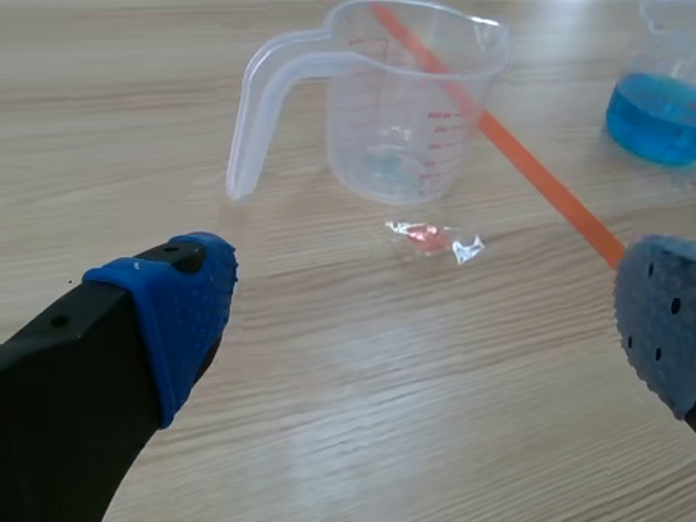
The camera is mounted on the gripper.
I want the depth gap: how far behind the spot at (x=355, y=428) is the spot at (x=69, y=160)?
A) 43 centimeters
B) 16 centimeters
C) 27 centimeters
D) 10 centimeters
D
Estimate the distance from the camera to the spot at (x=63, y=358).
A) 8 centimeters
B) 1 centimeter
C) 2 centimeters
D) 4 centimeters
A
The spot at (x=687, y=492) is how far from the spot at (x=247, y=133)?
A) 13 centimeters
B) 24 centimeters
B
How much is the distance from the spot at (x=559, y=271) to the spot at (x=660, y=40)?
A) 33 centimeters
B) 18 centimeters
B
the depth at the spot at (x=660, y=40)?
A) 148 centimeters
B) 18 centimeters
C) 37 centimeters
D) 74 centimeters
C
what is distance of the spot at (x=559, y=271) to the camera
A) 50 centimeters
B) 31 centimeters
B
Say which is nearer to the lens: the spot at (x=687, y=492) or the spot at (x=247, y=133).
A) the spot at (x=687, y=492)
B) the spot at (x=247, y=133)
A
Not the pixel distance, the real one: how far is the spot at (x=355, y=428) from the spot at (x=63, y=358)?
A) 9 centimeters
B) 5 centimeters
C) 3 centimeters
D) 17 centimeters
D
